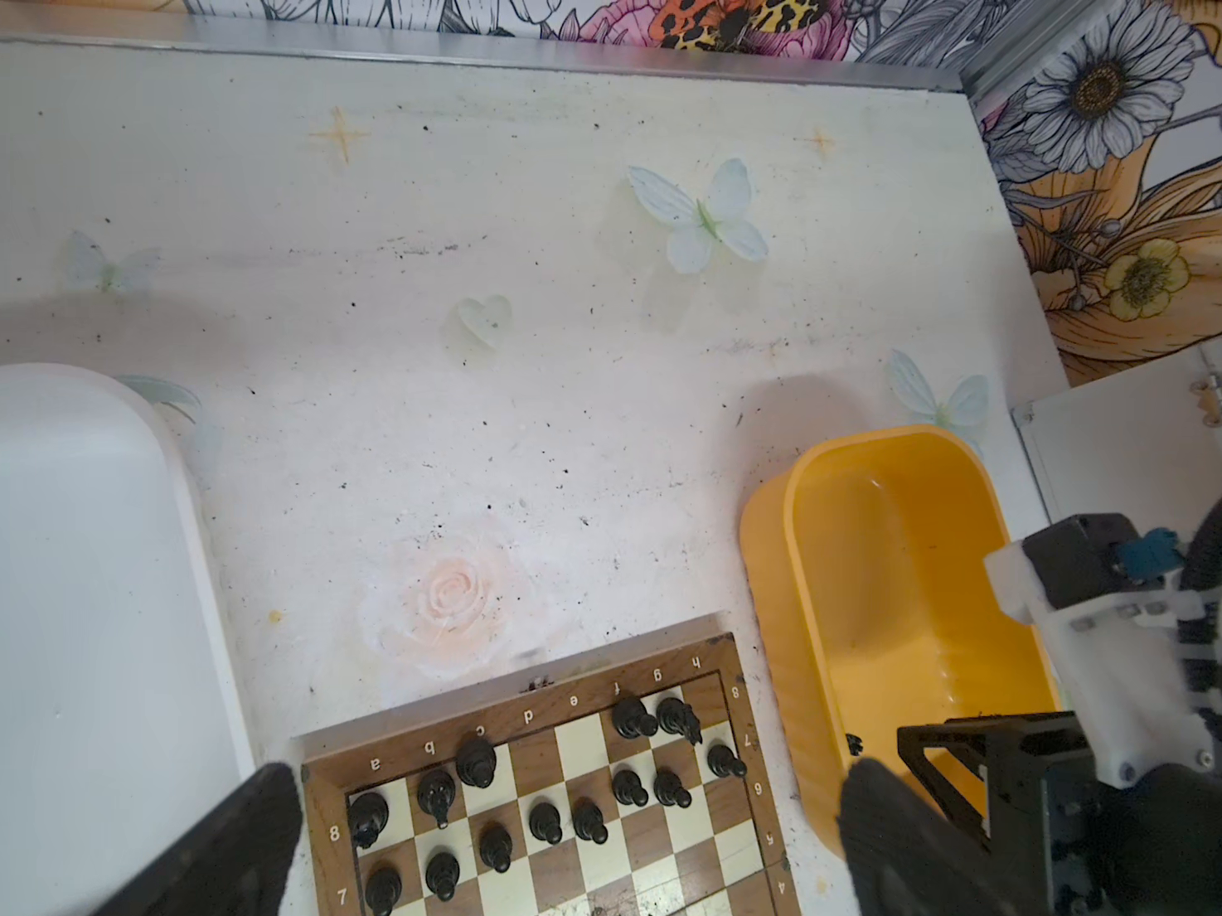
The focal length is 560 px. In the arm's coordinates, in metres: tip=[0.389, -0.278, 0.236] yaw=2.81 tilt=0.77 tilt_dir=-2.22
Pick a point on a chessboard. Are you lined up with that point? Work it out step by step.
Chessboard: pixel (546, 837)
Going straight down, the gripper lands at: (447, 691)
Error right in the image ≈ 0.049 m
Error up in the image ≈ -0.063 m
Image right, in the arm's axes = (cos(yaw), sin(yaw)) = (cos(2.81), sin(2.81)) = (-0.946, 0.326)
Image up, in the arm's axes = (-sin(yaw), cos(yaw)) = (-0.326, -0.946)
Move = error right · image right + error up · image up = 0.049 · (-0.946, 0.326) + (-0.063) · (-0.326, -0.946) = (-0.026, 0.076) m
Goal = tip + move = (0.389, -0.278) + (-0.026, 0.076) = (0.363, -0.202) m
Distance to move = √((-0.026)² + 0.076²) = 0.080 m
Lined up (within 0.02 m)? 0.080 ≥ 0.02, so no
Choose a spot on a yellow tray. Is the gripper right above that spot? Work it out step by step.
Yellow tray: pixel (872, 530)
Going straight down, the gripper lands at: (447, 691)
Error right in the image ≈ 0.291 m
Error up in the image ≈ 0.093 m
Image right, in the arm's axes = (cos(yaw), sin(yaw)) = (cos(2.81), sin(2.81)) = (-0.946, 0.326)
Image up, in the arm's axes = (-sin(yaw), cos(yaw)) = (-0.326, -0.946)
Move = error right · image right + error up · image up = 0.291 · (-0.946, 0.326) + 0.093 · (-0.326, -0.946) = (-0.306, 0.007) m
Goal = tip + move = (0.389, -0.278) + (-0.306, 0.007) = (0.083, -0.271) m
Distance to move = √((-0.306)² + 0.007²) = 0.306 m
Lined up (within 0.02 m)? 0.306 ≥ 0.02, so no
